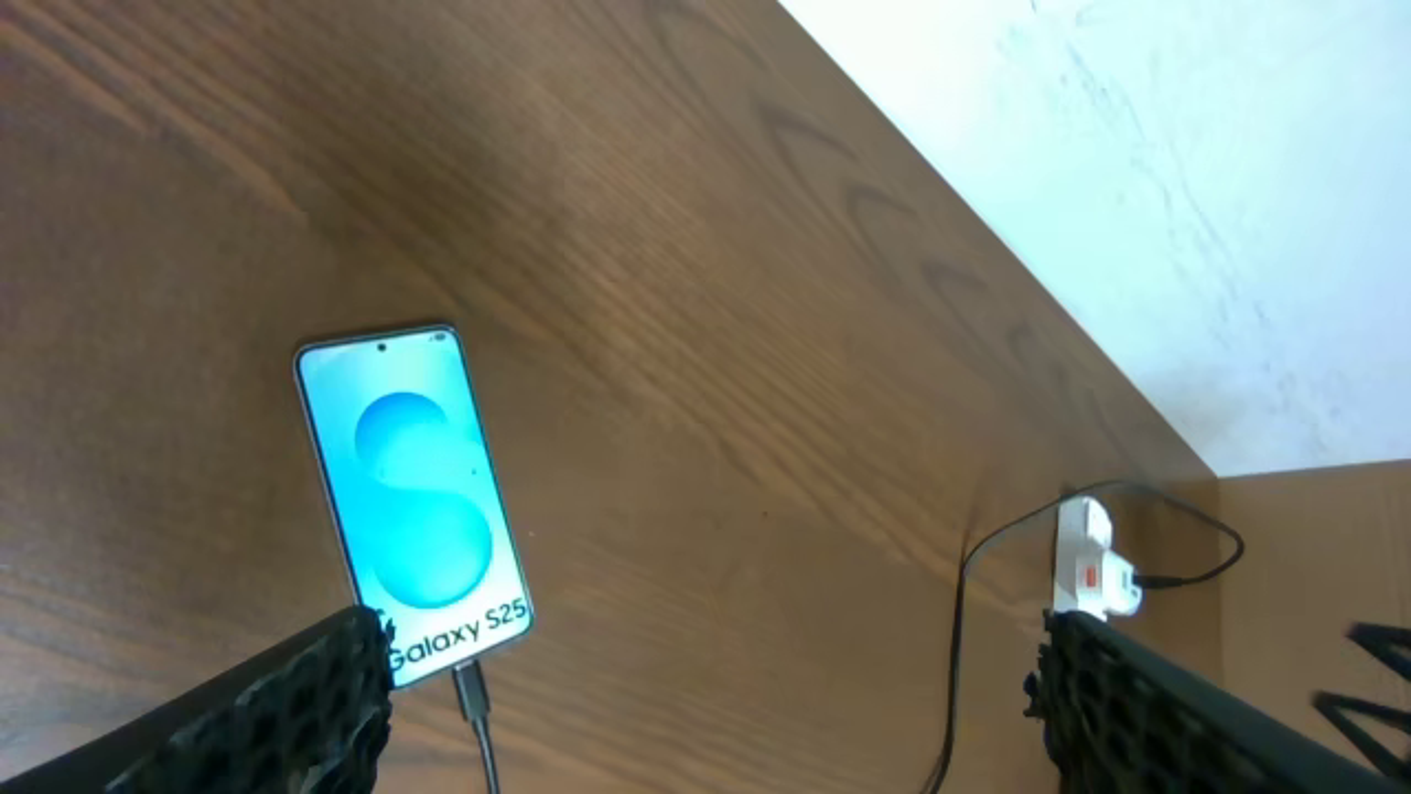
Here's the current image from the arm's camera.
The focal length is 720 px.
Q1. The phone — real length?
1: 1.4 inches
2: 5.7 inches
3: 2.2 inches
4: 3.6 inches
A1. 2

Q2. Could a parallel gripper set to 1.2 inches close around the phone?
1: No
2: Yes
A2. 1

